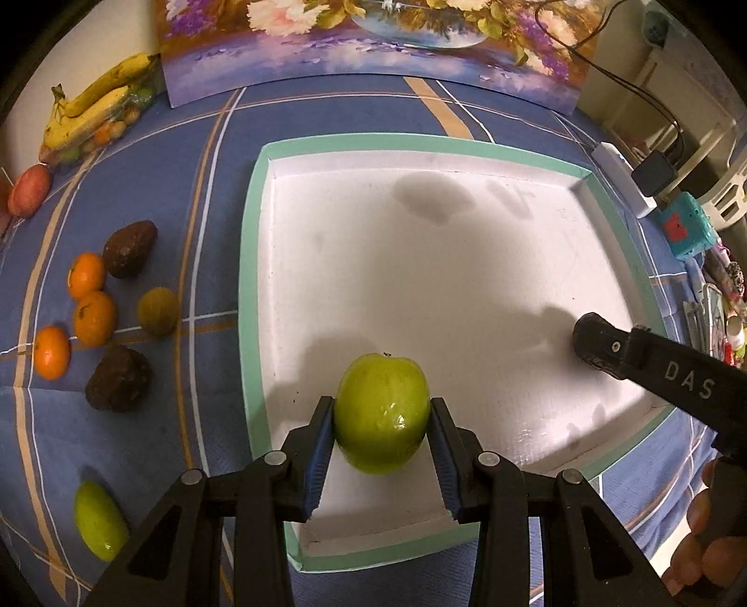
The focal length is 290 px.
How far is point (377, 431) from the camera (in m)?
0.098
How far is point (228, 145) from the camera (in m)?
0.180
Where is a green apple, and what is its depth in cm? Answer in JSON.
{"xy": [382, 403], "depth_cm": 10.0}
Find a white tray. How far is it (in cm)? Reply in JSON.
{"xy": [462, 257], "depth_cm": 17.0}
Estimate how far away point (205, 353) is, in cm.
13.6
